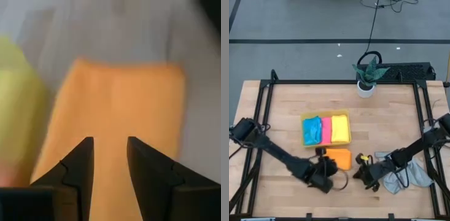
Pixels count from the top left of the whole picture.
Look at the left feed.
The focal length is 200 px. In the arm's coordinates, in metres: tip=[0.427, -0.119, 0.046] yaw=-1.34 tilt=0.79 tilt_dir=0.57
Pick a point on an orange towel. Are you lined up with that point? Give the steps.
Orange towel: at (116, 116)
Spot straight below the gripper: (128, 161)
Gap right in the image: about -0.008 m
Gap up in the image: about 0.038 m
Image right, in the arm's axes = (cos(yaw), sin(yaw)) = (cos(-1.34), sin(-1.34)) = (0.229, -0.973)
Image up, in the arm's axes = (-sin(yaw), cos(yaw)) = (0.973, 0.229)
Move = gap right * image right + gap up * image up = -0.008 * (0.229, -0.973) + 0.038 * (0.973, 0.229) = (0.035, 0.016) m
Goal = tip + move = (0.427, -0.119) + (0.035, 0.016) = (0.462, -0.103) m
Length of the move = sqrt(0.035^2 + 0.016^2) = 0.038 m
Lined up (within 0.02 m)? 0.038 >= 0.02, so no
